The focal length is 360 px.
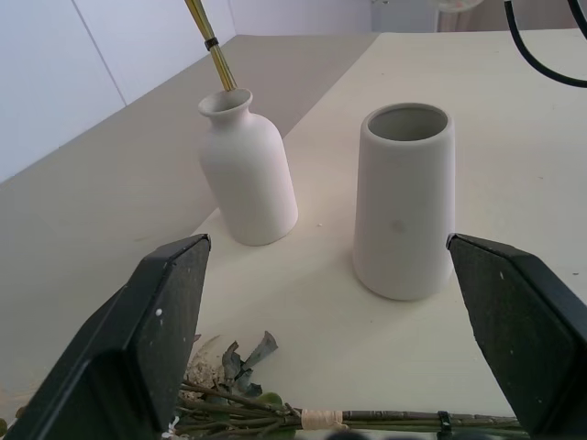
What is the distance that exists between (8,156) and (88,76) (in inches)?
7.85

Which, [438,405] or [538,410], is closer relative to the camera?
[538,410]

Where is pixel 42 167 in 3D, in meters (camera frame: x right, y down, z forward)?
(-0.424, -0.095, 0.601)

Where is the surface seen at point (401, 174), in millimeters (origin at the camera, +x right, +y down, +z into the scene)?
(64, -29, 216)

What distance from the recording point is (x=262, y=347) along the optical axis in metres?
0.278

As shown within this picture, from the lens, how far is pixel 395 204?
23.1 cm

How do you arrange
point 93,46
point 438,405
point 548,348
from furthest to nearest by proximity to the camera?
point 93,46
point 438,405
point 548,348

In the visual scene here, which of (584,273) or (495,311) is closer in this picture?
(495,311)

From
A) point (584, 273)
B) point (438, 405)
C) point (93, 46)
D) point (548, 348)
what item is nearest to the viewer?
point (548, 348)

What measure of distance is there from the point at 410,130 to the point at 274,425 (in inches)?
8.37

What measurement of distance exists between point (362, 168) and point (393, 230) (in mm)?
47

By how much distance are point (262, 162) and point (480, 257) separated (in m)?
0.245

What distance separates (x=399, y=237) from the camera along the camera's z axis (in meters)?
0.246

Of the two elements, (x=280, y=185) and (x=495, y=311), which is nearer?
(x=495, y=311)

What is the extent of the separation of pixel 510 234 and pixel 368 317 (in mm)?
153

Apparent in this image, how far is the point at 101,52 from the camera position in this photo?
26.30 inches

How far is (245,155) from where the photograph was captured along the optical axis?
30.3 centimetres

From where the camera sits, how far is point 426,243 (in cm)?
25.2

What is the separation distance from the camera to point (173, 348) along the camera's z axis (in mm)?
73

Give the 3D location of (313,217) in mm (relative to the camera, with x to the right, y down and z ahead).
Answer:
(20, -6, 384)

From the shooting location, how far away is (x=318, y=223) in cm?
37.5

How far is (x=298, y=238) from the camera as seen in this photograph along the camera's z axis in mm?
364
